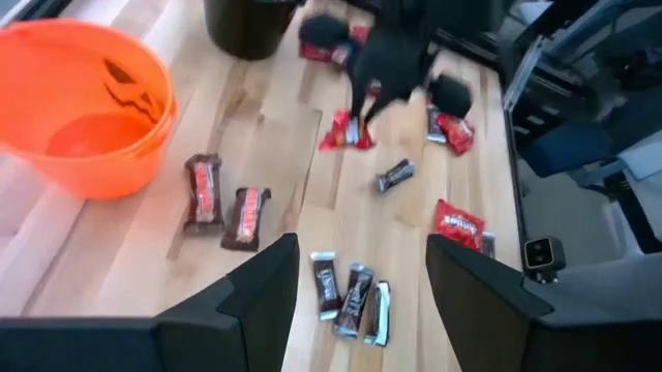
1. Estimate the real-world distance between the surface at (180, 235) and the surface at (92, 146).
13.8 centimetres.
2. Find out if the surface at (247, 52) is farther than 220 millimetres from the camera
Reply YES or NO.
YES.
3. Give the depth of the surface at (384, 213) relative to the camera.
47.2 centimetres.
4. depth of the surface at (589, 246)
188.4 centimetres.
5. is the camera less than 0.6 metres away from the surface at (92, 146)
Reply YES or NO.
YES.
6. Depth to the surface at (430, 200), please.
51.1 centimetres.
